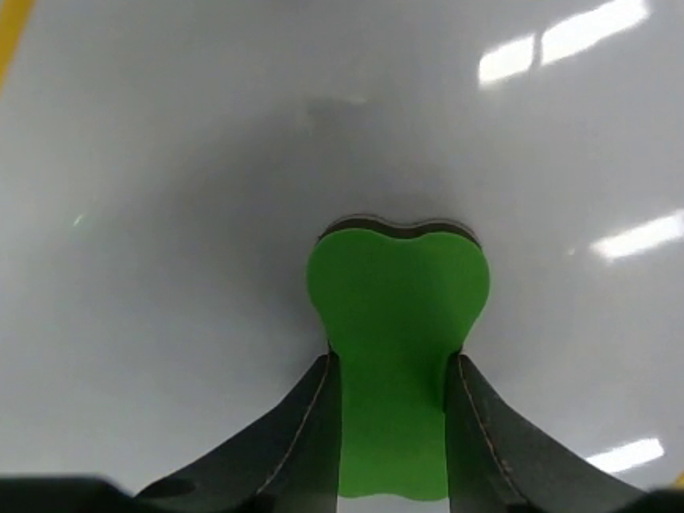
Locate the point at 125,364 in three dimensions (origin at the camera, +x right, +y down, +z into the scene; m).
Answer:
(-0.061, 0.031, 0.179)

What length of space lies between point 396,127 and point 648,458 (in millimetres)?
119

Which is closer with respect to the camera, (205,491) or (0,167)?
(205,491)

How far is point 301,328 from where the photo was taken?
17.2cm

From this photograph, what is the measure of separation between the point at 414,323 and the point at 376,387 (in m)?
0.019

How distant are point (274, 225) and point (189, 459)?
7.8cm

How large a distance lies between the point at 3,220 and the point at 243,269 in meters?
0.063

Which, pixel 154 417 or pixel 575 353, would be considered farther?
pixel 154 417

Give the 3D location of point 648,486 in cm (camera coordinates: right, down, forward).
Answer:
(9.1, 6.8, 17.0)

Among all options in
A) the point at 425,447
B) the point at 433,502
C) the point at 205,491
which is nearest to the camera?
the point at 205,491

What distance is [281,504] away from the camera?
6.9 cm

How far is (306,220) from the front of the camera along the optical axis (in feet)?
0.534

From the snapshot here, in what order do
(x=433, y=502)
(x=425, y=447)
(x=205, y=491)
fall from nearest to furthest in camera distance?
1. (x=205, y=491)
2. (x=425, y=447)
3. (x=433, y=502)

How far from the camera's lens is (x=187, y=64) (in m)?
0.155

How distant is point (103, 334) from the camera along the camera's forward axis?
6.98 inches

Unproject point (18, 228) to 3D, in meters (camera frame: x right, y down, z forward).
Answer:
(-0.085, -0.007, 0.171)

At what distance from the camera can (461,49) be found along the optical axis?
146 mm

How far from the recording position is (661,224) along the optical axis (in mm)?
150

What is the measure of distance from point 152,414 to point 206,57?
10.0 cm

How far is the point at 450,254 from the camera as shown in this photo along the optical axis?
13.6 cm

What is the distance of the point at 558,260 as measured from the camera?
0.157 m

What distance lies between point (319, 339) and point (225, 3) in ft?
0.285

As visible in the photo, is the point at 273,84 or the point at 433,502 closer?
the point at 273,84
